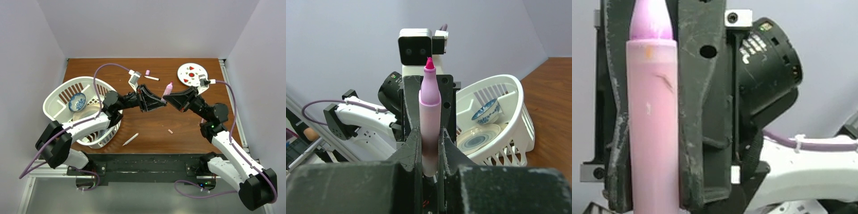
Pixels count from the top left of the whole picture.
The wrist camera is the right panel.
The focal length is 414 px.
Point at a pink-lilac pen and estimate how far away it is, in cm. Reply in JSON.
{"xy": [653, 134], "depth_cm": 11.8}
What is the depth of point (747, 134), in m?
0.312
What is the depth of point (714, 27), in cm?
17.9
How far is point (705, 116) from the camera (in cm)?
18.2
